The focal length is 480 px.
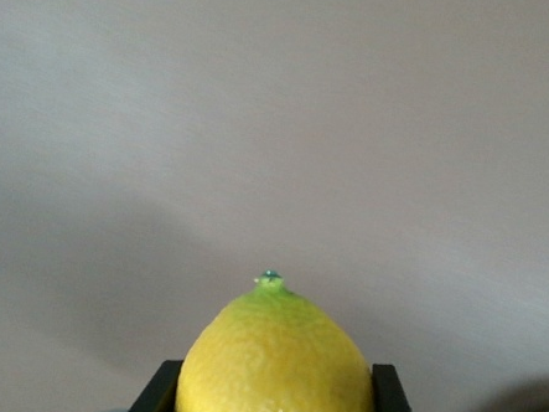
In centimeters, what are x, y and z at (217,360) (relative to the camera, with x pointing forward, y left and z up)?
(13.7, 1.6, -4.4)

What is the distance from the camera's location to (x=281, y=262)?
10.39 inches

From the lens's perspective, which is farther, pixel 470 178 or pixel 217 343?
pixel 470 178

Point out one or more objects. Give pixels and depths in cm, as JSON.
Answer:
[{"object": "lemon", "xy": [274, 405], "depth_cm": 12.5}]

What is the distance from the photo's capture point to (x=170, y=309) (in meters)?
0.260

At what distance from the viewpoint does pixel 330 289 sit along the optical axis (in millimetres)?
265

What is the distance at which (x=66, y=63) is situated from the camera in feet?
0.843

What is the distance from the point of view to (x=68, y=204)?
0.844 ft

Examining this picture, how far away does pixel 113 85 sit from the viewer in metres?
0.258

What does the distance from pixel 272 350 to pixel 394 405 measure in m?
0.037

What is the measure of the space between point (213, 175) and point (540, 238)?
0.194 m

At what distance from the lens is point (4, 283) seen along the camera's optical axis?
25.5 cm

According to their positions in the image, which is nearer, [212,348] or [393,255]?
[212,348]

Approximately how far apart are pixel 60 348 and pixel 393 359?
0.593ft

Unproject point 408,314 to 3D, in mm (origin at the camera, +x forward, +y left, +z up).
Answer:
(268, -77, -62)

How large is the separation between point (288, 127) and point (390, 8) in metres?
0.089

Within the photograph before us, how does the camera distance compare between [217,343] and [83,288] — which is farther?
[83,288]

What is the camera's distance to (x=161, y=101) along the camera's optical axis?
0.853ft
